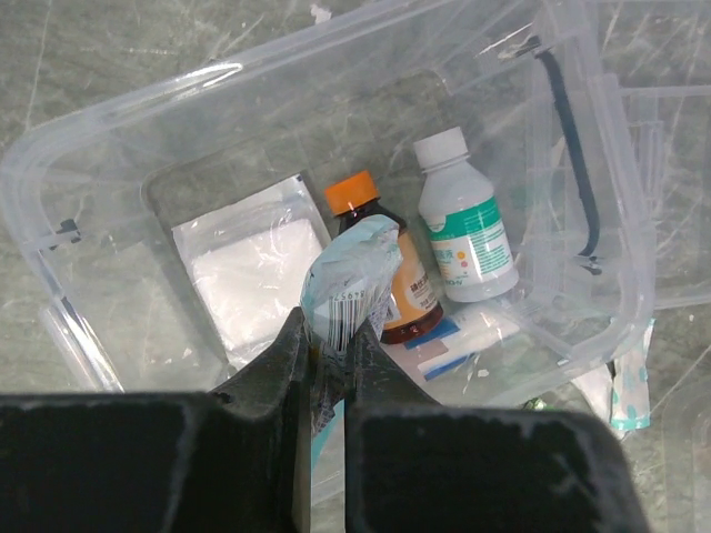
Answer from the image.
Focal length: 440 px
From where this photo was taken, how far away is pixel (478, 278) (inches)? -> Approximately 10.0 inches.
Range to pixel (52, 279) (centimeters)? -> Pixel (52, 279) sits about 14.5 centimeters away.
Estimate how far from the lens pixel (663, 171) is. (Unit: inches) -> Looks like 12.3 inches.
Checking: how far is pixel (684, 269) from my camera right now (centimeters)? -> 33.1 centimeters from the camera.
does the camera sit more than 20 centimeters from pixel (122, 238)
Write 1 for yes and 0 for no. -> 1
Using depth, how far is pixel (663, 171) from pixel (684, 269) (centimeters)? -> Somewhere around 7.9 centimeters.
